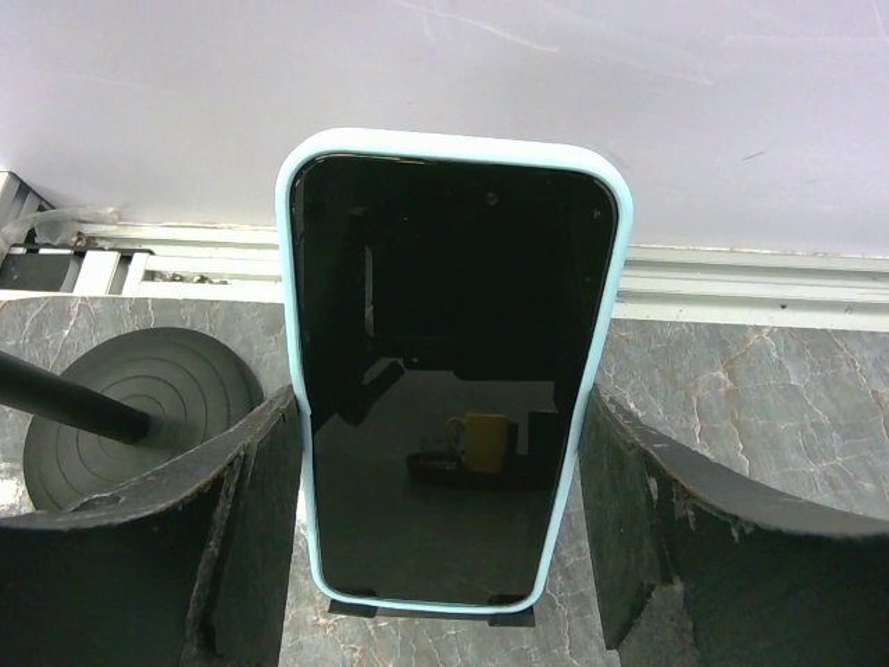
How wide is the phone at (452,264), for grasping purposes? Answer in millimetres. 73 millimetres
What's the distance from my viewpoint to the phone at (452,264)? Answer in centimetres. 11.8 centimetres
